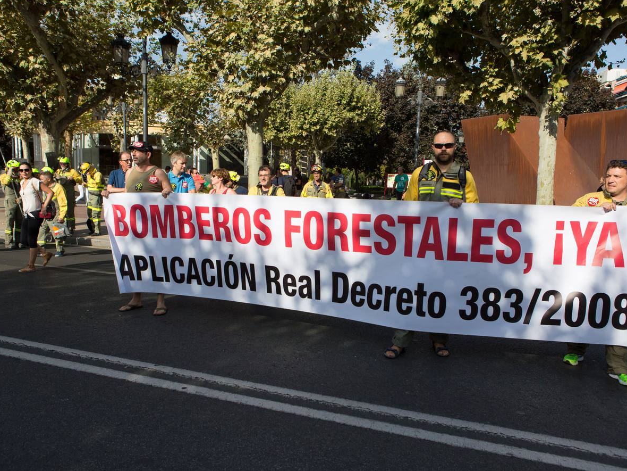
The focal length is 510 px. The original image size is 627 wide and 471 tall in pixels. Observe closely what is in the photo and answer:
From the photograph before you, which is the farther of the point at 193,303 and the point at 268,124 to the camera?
the point at 268,124

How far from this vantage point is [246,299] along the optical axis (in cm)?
545

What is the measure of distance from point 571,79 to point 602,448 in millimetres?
9682

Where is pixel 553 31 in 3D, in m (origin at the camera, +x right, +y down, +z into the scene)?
(4.59, -3.91, 9.73)

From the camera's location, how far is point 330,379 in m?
4.06

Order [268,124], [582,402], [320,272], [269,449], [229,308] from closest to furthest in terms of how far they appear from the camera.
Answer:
[269,449] → [582,402] → [320,272] → [229,308] → [268,124]

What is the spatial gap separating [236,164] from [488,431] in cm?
5895

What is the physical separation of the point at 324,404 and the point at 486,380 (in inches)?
56.2

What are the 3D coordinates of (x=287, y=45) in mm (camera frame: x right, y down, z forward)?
(-640, -4601, 12303)

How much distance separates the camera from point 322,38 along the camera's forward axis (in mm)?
13181

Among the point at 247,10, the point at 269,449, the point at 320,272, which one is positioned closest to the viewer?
the point at 269,449

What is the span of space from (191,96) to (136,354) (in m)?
25.4

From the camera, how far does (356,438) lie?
3146 mm

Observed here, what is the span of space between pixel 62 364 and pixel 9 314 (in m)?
1.93

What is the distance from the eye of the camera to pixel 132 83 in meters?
17.3

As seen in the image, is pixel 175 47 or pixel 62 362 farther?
pixel 175 47

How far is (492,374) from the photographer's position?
4258 millimetres

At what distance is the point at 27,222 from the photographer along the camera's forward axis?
808 cm

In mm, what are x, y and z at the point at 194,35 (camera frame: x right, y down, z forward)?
(-3307, -5544, 14102)

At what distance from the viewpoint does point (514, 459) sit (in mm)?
2976

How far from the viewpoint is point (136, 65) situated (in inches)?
653

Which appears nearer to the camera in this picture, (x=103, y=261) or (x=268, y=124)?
(x=103, y=261)

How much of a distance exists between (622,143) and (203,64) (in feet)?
36.7
